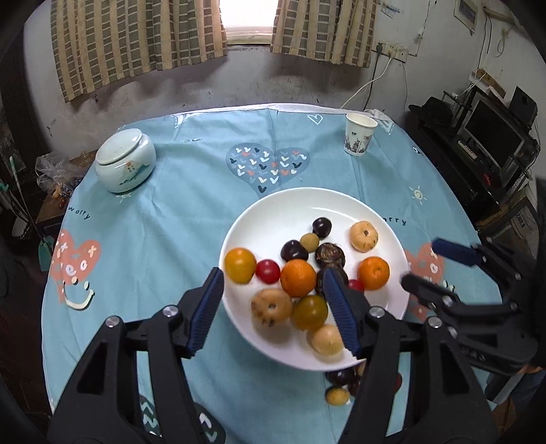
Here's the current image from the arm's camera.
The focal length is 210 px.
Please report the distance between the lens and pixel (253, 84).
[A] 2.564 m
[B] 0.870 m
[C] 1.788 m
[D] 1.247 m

B

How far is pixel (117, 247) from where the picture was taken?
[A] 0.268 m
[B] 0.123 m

A

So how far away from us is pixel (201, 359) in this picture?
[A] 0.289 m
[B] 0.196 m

B

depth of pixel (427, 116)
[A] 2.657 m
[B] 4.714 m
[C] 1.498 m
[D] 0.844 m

D

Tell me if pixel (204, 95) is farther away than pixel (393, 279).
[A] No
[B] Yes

B

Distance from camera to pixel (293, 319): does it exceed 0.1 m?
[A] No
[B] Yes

B

